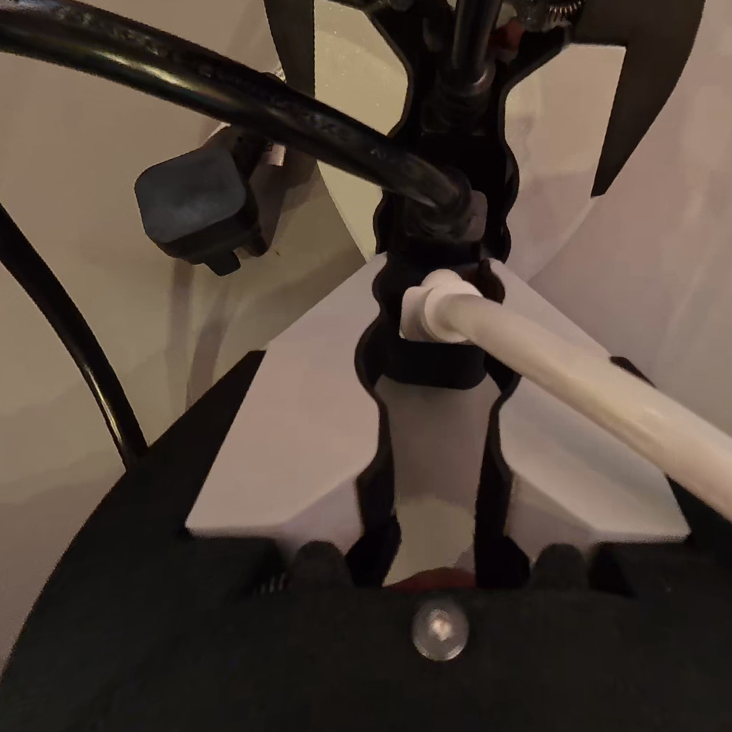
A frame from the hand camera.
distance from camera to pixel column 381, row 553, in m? 0.189 m
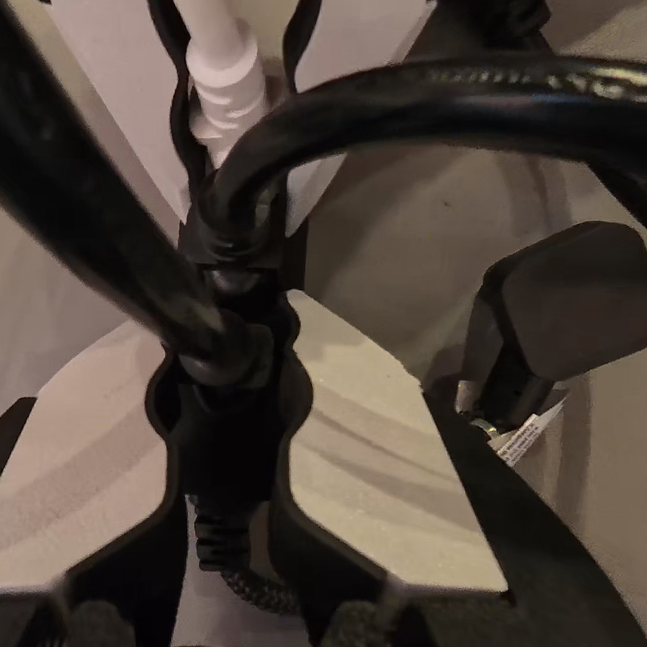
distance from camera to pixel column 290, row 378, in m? 0.104 m
